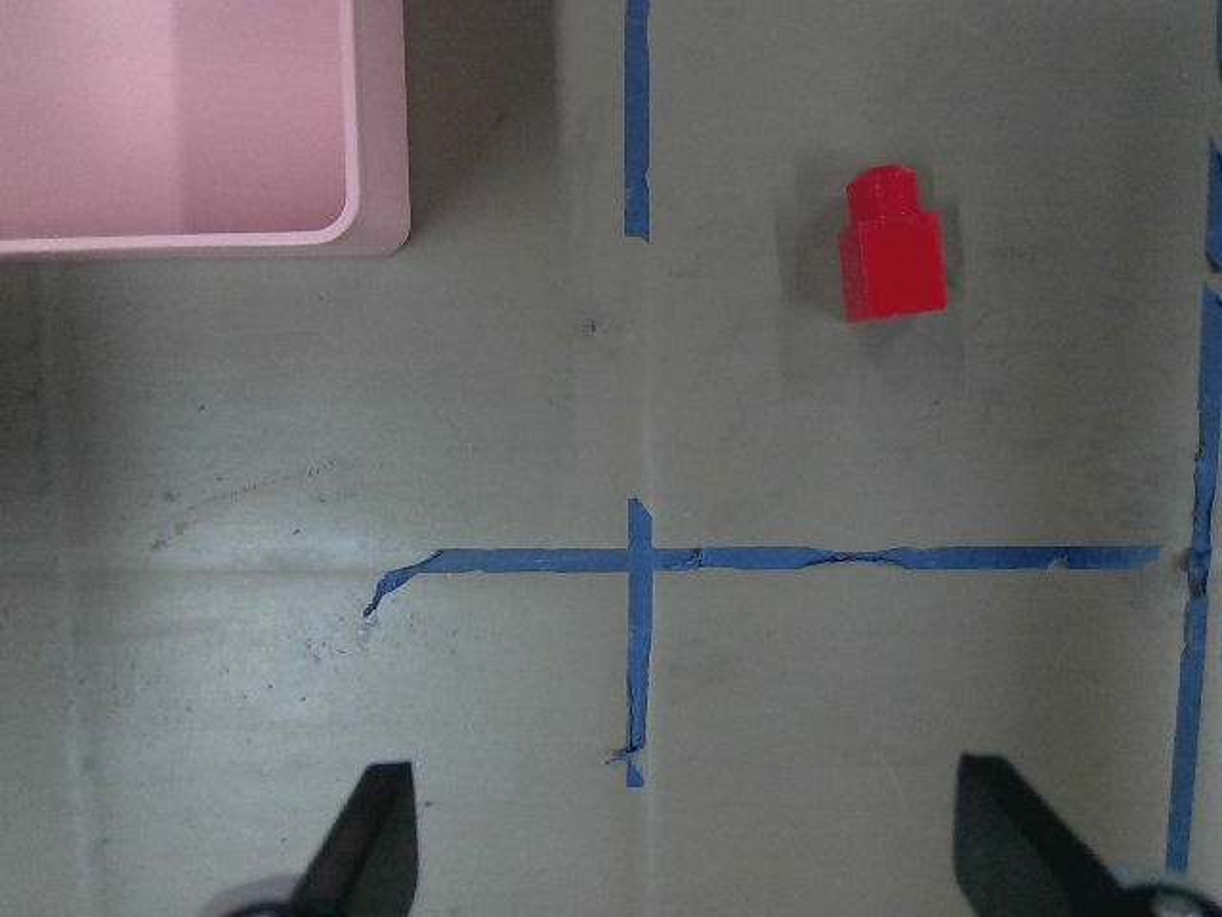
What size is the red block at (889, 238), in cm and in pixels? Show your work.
Physical span: about 5.6 cm
Endpoints: (882, 167), (898, 314)
Span in pixels = sqrt((898 - 882)^2 + (314 - 167)^2) = 148 px
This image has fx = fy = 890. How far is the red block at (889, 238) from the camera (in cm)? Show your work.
Depth = focal length * physical span / span in pixels = 890 * 5.6 / 148 = 33.7 cm
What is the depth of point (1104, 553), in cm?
37.6
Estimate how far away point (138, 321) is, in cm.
37.0
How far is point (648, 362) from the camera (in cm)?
37.0
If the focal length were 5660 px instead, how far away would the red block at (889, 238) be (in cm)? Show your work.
Depth = focal length * physical span / span in pixels = 5660 * 5.6 / 148 = 214.2 cm
